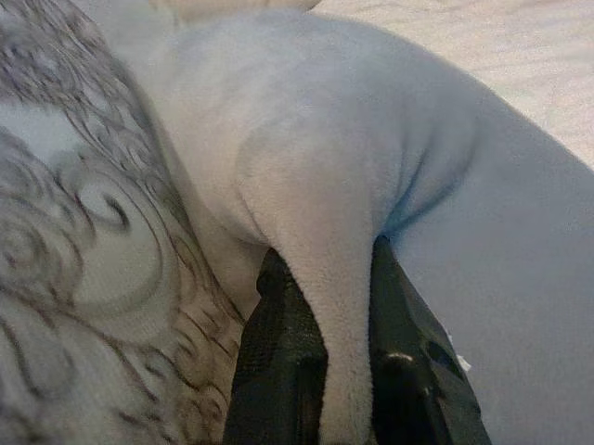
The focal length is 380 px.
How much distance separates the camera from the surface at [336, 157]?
Somewhere near 0.073 metres.
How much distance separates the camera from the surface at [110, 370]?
Somewhere near 0.069 metres.
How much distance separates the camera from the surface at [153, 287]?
Somewhere near 0.085 metres.
